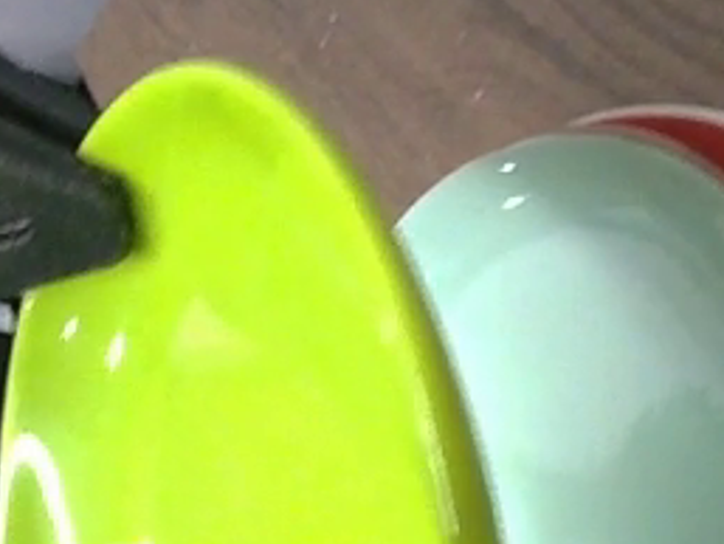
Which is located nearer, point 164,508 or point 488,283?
point 164,508

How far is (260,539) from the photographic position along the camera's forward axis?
0.168 m

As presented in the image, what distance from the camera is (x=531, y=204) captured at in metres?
0.294

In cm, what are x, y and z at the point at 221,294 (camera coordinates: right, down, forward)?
(-2.2, 0.3, 17.6)

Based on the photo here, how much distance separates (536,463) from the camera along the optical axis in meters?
0.286

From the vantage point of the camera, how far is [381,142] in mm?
428

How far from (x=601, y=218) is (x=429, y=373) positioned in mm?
181

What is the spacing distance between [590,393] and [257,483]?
0.416ft

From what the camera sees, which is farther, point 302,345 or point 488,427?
point 488,427

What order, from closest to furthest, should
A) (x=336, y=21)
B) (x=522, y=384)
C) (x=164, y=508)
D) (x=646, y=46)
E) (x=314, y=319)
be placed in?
(x=314, y=319), (x=164, y=508), (x=522, y=384), (x=646, y=46), (x=336, y=21)

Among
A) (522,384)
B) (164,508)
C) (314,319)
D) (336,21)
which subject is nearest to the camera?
(314,319)

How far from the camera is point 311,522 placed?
0.156 m

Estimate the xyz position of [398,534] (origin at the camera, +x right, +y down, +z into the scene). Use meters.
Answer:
(0.005, 0.032, 0.138)

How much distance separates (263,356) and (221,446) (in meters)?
0.019

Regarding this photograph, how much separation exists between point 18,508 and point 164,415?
0.129ft

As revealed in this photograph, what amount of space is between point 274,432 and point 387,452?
30 millimetres

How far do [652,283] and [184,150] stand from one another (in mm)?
135

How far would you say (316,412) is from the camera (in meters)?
0.156

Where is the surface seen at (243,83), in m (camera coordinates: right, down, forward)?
(-0.014, -0.023, 0.134)

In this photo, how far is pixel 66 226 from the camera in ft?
0.599

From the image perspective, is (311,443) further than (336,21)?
No

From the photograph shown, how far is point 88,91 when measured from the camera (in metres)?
0.710

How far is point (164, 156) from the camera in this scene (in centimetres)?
16.6
